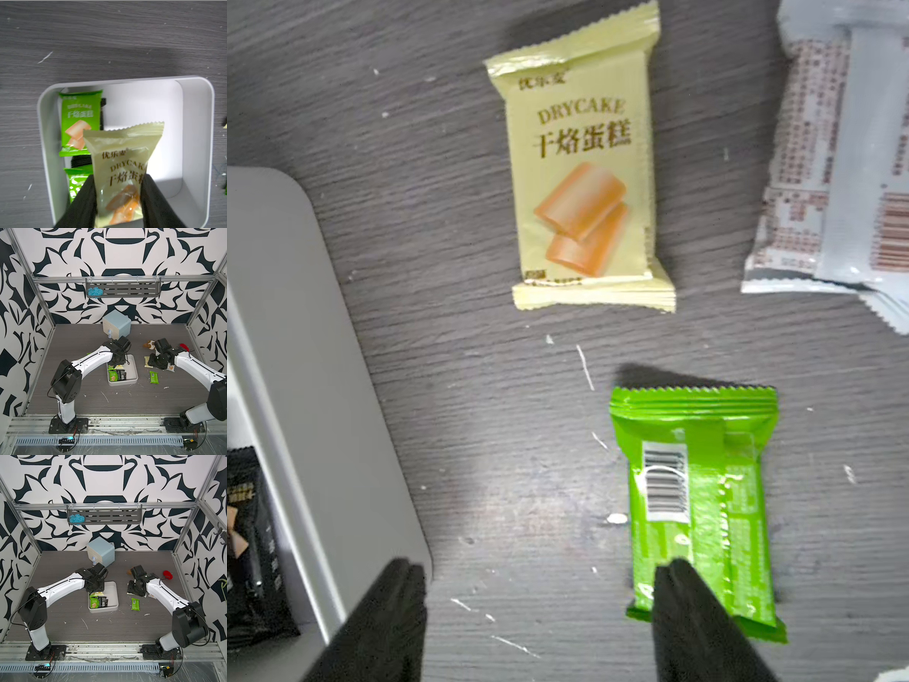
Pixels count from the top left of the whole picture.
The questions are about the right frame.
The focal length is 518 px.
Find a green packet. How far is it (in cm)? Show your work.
Pixel: (702, 511)
Opposite edges: (629, 507), (765, 501)
Size in the image = sqrt((765 - 629)**2 + (507 - 501)**2) = 136 px
Physical size ~ 4.4 cm
Distance from the camera = focal length * physical size / size in the image = 518 * 4.4 / 136 = 16.8 cm
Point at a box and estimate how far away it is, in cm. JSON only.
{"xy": [285, 319], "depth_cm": 17.6}
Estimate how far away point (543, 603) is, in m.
0.212
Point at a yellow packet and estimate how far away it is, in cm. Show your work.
Pixel: (583, 158)
Opposite edges: (511, 164), (654, 156)
Size in the image = sqrt((654 - 511)**2 + (164 - 156)**2) = 143 px
Physical size ~ 4.5 cm
Distance from the camera = focal length * physical size / size in the image = 518 * 4.5 / 143 = 16.3 cm
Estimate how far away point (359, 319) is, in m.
0.210
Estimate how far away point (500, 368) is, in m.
0.199
